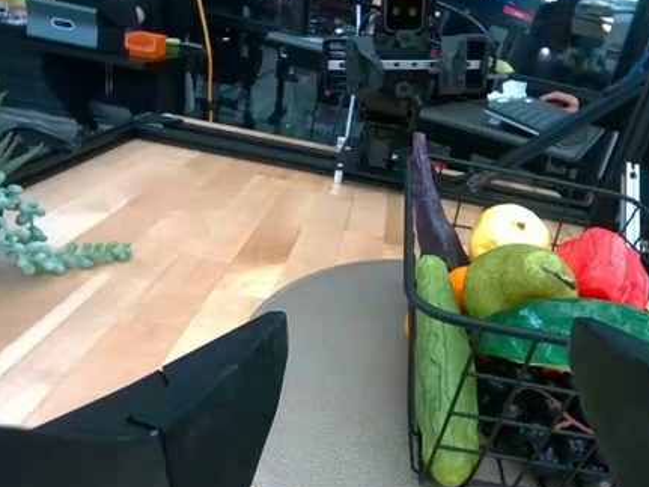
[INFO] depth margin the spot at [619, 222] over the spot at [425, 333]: 0.354 m
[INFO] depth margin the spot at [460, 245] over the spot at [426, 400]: 0.150 m
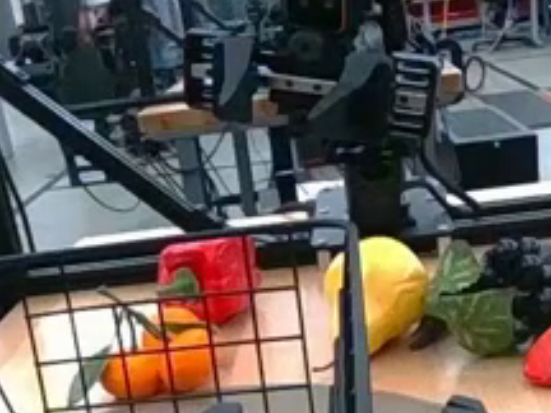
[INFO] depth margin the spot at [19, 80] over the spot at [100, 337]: 0.157 m
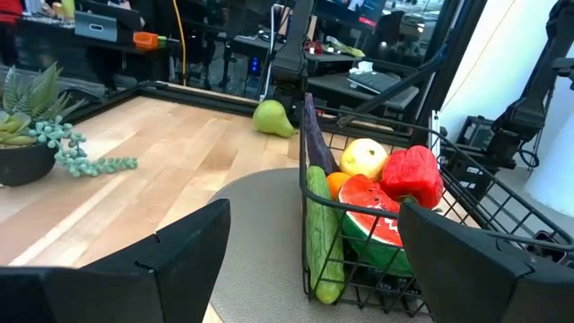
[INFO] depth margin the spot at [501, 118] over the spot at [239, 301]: 0.527 m
